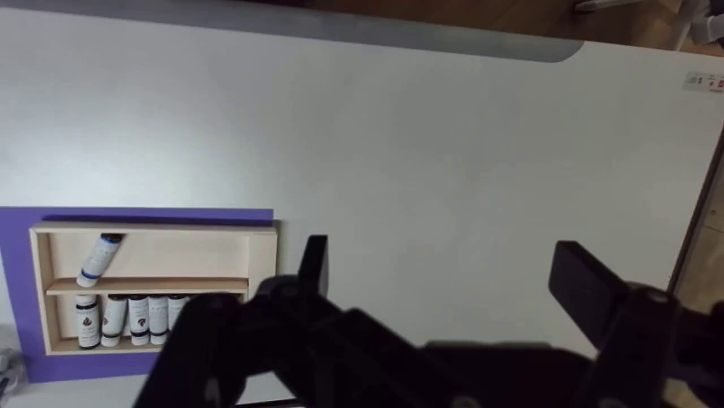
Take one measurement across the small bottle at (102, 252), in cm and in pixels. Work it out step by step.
Actual size ≈ 8.2 cm
Opposite edges: (83, 286), (114, 233)
Size in pixels = √((114 - 83)² + (286 - 233)²) = 61 px
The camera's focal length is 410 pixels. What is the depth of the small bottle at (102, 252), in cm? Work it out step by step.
Depth = focal length × actual size / size in pixels = 410 × 8.2 / 61 = 55.1 cm
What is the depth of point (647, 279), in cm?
80.9
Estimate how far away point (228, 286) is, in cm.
58.5
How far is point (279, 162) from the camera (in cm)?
56.2
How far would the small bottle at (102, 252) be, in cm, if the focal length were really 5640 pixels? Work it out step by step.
Depth = focal length × actual size / size in pixels = 5640 × 8.2 / 61 = 758.2 cm
